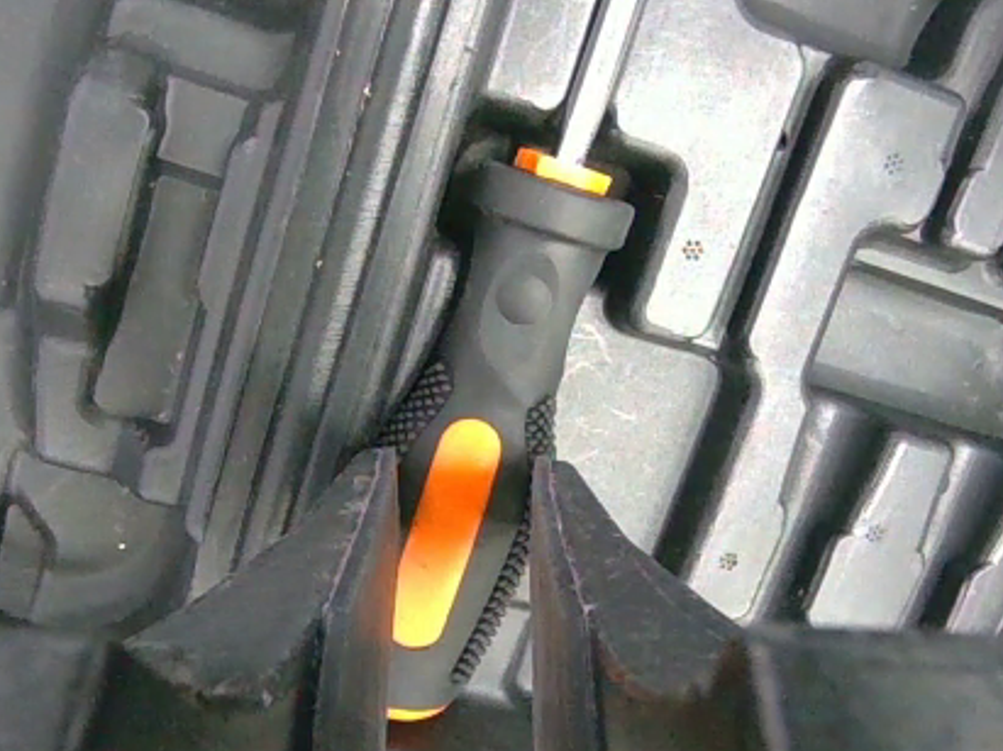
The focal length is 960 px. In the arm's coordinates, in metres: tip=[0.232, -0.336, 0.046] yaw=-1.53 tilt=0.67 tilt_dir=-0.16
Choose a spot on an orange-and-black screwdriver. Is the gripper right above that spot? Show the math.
Orange-and-black screwdriver: pixel (472, 425)
Spot straight below the gripper: (456, 476)
Error right in the image ≈ 0.001 m
Error up in the image ≈ 0.010 m
Image right, in the arm's axes = (cos(yaw), sin(yaw)) = (cos(-1.53), sin(-1.53)) = (0.041, -0.999)
Image up, in the arm's axes = (-sin(yaw), cos(yaw)) = (0.999, 0.041)
Move = error right × image right + error up × image up = 0.001 × (0.041, -0.999) + 0.010 × (0.999, 0.041) = (0.010, -0.001) m
Target = tip + move = (0.232, -0.336) + (0.010, -0.001) = (0.242, -0.337) m
Length of the move = √(0.010² + (-0.001)²) = 0.010 m
Lined up (within 0.02 m)? 0.010 < 0.02, so yes
